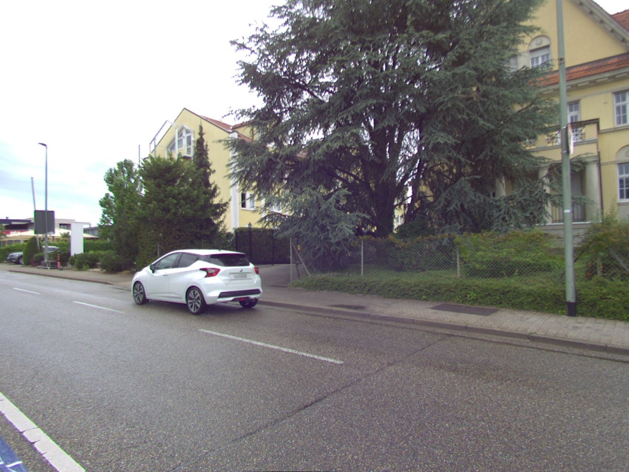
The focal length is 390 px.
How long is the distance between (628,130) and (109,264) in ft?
85.5

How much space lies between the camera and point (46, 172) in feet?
90.4

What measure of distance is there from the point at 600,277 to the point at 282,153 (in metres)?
10.1

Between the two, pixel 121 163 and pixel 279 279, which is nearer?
pixel 279 279

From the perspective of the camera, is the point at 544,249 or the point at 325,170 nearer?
the point at 544,249

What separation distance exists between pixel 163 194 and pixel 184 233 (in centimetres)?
215

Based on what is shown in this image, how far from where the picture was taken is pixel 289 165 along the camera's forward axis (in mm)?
13934

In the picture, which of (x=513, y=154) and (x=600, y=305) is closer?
(x=600, y=305)

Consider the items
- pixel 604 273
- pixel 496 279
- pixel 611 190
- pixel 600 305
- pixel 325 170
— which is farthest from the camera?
pixel 611 190

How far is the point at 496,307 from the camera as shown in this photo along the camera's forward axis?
29.0 feet

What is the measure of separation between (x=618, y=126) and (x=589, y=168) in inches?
121

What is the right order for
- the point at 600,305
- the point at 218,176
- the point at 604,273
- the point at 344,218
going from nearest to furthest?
1. the point at 600,305
2. the point at 604,273
3. the point at 344,218
4. the point at 218,176

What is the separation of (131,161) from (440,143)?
42.5 metres

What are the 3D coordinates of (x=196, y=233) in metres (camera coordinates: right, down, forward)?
(-6.11, -0.11, 20.02)

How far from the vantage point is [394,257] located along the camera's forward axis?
52.9 feet

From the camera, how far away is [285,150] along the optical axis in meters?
12.2

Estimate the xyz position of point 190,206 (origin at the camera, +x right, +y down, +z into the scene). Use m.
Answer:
(-6.21, -1.44, 19.36)

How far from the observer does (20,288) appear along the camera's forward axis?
1473 cm

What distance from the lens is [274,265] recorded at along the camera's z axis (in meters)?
8.44

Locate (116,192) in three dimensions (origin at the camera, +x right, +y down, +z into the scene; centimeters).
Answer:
(-2266, -484, 4366)

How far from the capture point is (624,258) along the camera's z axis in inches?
330

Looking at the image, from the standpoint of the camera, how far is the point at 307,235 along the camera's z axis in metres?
12.2

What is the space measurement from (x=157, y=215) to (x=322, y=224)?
908 cm
